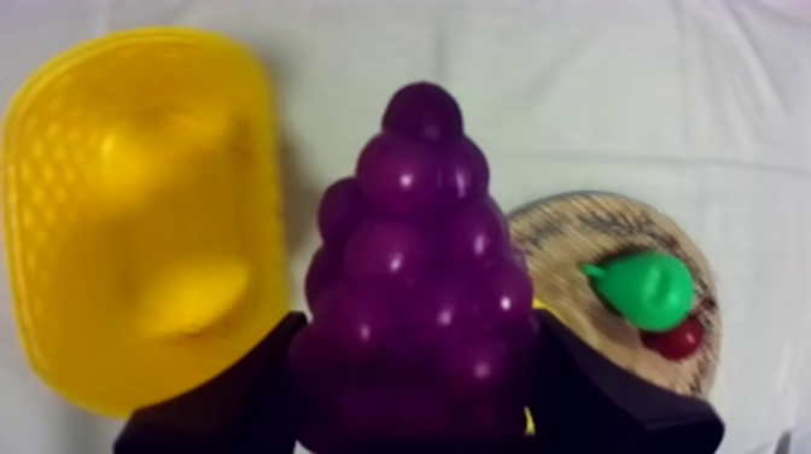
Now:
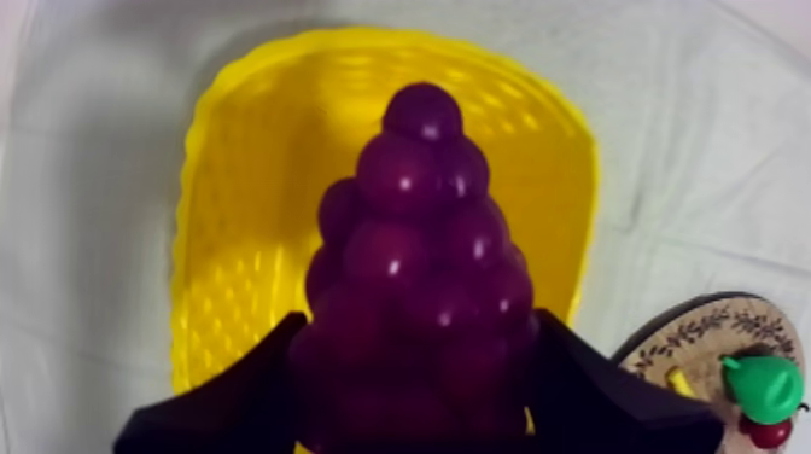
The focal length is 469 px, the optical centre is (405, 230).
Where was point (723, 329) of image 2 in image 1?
[566, 233]
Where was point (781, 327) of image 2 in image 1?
[650, 221]
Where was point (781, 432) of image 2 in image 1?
[690, 338]
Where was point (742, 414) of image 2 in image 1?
[636, 327]
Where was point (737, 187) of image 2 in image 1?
[540, 86]
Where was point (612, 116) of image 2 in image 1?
[368, 54]
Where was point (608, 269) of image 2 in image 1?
hidden
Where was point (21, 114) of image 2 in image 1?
out of view
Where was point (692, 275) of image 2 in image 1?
[506, 185]
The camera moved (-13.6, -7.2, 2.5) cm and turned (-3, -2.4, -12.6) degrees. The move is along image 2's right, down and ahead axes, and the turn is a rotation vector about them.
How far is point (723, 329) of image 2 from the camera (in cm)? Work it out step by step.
Match in image 1: (566, 233)
Lens distortion: too large to triangulate
Depth by eye ≈ 33.5 cm
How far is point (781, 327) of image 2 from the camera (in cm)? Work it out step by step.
Match in image 1: (650, 221)
Lens distortion: too large to triangulate
Depth by eye ≈ 33.8 cm
